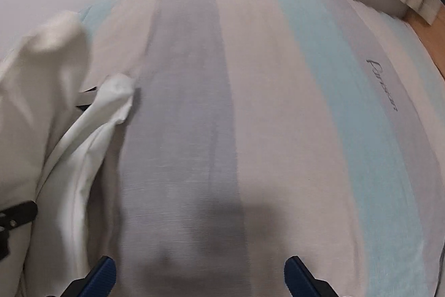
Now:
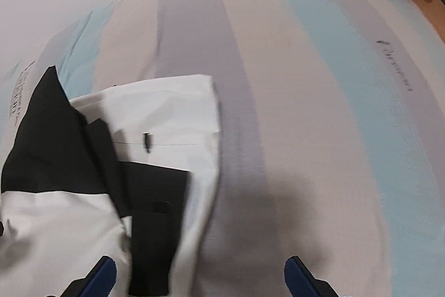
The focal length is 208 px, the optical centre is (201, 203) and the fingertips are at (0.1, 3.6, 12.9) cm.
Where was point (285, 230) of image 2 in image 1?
[257, 239]
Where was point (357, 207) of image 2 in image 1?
[336, 221]
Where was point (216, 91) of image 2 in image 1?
[198, 95]
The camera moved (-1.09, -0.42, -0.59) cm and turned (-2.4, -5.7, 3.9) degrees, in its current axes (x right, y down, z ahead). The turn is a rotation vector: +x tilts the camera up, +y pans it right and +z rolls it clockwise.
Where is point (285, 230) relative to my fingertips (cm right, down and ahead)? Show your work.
In image 1: (257, 239)
Lens distortion: small
Corrected for the turn = (257, 239) rotated by (2.4, 5.7, -3.9) degrees = (282, 226)
Parallax in y = 226 - 230 = -4 px, too small to triangulate
Estimated depth: about 20.3 cm
Right of the camera: about 8.8 cm
Down from the camera: about 2.9 cm
From the fingertips = (right, down, depth) - fingertips = (8.8, 2.9, 20.3) - (0.1, 3.6, 12.9) = (8.7, -0.7, 7.4) cm
Is that point where the fingertips would close? no
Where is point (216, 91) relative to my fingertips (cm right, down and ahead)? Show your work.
In image 1: (198, 95)
Lens distortion: too large to triangulate
Estimated depth: about 25.6 cm
Right of the camera: about 2.1 cm
Down from the camera: about -15.3 cm
From the fingertips = (right, down, depth) - fingertips = (2.1, -15.3, 25.6) - (0.1, 3.6, 12.9) = (2.0, -18.9, 12.7) cm
Is that point where the fingertips would close? no
